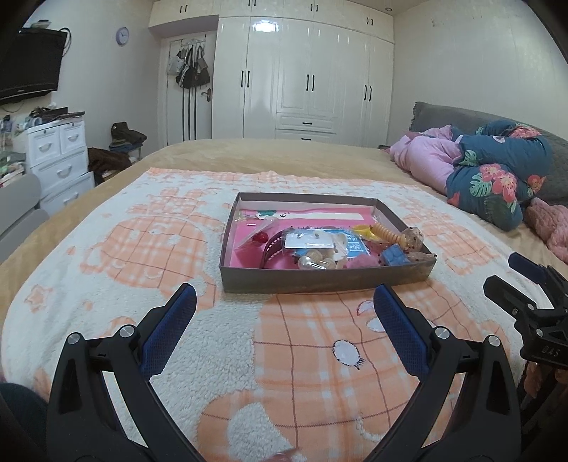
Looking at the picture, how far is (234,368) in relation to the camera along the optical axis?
6.15 inches

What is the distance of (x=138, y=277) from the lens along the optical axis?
239 mm

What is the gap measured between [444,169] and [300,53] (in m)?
2.39

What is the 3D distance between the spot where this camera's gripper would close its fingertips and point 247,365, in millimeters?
96

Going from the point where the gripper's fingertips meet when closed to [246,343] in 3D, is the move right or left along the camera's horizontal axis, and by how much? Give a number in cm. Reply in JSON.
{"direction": "left", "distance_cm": 3.4}

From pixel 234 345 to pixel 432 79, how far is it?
2797mm

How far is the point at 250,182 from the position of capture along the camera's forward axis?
59.4 cm

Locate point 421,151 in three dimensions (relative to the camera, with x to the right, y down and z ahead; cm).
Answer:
(64.7, -35.0, 83.4)

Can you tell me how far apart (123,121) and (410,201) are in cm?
278.7

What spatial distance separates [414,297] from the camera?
0.813ft

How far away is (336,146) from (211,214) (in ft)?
4.71

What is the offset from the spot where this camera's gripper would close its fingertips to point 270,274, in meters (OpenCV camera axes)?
(-0.014, 0.017, 0.105)

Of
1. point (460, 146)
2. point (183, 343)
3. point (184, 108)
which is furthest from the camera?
point (184, 108)

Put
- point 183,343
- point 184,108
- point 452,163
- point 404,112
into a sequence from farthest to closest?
point 184,108, point 404,112, point 452,163, point 183,343

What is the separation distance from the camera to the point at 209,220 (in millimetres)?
394

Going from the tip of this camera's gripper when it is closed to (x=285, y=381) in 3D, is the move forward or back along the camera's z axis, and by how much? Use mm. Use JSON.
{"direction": "forward", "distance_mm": 20}

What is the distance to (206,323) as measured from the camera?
19.8cm

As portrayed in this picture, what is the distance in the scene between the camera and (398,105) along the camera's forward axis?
232.7cm

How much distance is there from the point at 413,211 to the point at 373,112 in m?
2.68

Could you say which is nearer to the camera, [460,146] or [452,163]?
[460,146]

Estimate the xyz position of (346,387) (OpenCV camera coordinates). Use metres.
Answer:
(0.054, 0.138, 0.144)

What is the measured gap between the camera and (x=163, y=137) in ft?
9.34

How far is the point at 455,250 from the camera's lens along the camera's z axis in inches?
13.71

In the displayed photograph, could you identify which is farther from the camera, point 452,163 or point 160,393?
point 452,163

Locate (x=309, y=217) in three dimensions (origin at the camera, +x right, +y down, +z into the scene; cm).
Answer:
(5.1, -1.7, 42.9)

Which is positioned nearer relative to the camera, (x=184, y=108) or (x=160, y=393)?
(x=160, y=393)

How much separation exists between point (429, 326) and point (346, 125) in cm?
297.8
